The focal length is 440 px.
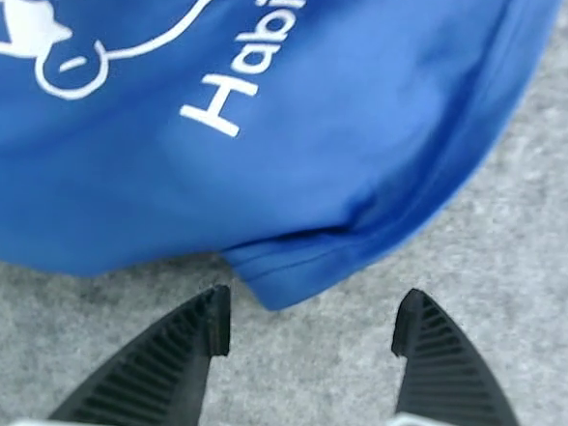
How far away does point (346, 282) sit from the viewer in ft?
0.503

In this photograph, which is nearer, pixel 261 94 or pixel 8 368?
pixel 261 94

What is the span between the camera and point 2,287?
6.57 inches

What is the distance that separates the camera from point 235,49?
0.148m

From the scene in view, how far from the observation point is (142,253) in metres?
0.145

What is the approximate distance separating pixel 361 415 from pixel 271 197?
8.2 cm

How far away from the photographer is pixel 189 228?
0.141 meters

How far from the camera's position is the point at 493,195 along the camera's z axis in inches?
5.87

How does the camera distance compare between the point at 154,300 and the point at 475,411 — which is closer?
the point at 475,411

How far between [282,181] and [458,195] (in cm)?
6.0

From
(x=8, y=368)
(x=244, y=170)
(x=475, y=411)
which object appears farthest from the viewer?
(x=8, y=368)

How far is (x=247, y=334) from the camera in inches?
6.19

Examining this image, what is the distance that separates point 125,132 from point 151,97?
0.050 ft

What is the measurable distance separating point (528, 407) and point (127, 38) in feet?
0.621

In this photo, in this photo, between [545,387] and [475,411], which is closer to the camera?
[475,411]

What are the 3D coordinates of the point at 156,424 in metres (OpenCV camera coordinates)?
(-0.023, 0.039, 0.080)

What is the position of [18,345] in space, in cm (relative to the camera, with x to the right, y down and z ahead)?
(-10.1, 5.1, 16.6)

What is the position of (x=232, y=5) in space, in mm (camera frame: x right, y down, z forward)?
(-19, -75, 158)

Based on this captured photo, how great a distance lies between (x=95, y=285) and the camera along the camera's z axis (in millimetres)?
163

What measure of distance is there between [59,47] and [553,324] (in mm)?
200

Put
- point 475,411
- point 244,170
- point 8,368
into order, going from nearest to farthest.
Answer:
point 475,411, point 244,170, point 8,368

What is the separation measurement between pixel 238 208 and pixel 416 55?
0.077 meters

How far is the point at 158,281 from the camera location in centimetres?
16.1
